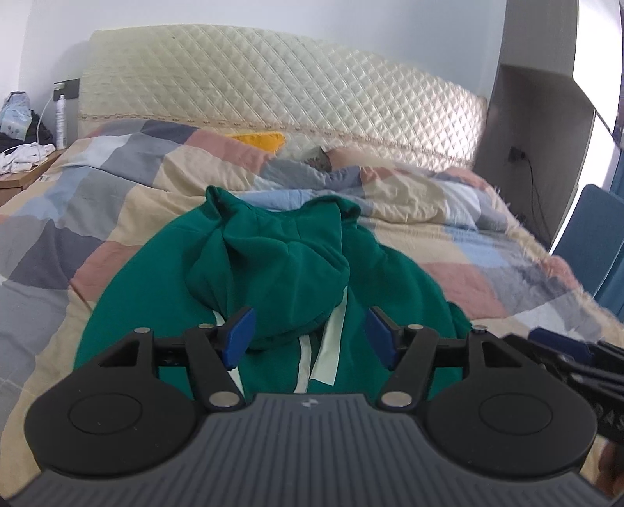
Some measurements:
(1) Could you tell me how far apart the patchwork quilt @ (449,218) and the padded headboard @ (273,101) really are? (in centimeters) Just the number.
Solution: 72.4
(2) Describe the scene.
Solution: A bedroom is seen from behind a dark gripper with blue-tipped fingers. A green hooded garment lies on a bed with a multicoloured checked cover, in front of a shiny tufted headboard. There is a cluttered bedside table on the left and a grey cabinet on the right.
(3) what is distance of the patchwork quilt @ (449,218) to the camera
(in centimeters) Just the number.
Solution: 79.6
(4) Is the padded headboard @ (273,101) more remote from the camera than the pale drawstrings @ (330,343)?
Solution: yes
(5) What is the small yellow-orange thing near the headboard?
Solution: It looks like part of a pillow or cushion.
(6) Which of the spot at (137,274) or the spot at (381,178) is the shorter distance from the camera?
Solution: spot at (137,274)
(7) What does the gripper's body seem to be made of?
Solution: It seems to be made of dark plastic.
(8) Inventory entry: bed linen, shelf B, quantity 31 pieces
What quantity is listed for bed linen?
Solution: The listed quantity is 31 pieces.
